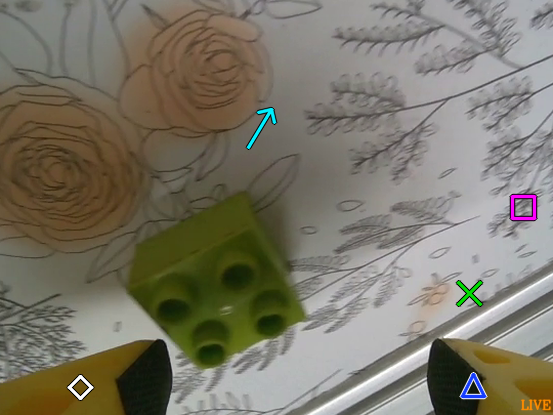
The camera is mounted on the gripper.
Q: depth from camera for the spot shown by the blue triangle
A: 7.0 cm
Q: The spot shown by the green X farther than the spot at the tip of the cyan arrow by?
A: 3.9 cm
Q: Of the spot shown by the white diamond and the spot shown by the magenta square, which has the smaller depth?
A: The spot shown by the white diamond
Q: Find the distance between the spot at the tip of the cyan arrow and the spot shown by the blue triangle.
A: 7.1 cm
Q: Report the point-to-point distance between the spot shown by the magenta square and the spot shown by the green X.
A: 3.4 cm
